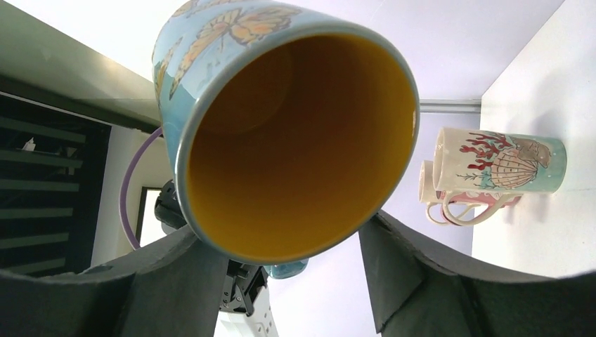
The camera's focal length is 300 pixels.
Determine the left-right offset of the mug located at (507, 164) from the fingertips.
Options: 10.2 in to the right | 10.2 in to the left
10.2 in to the right
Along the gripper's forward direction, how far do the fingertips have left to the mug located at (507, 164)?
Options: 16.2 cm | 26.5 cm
16.2 cm
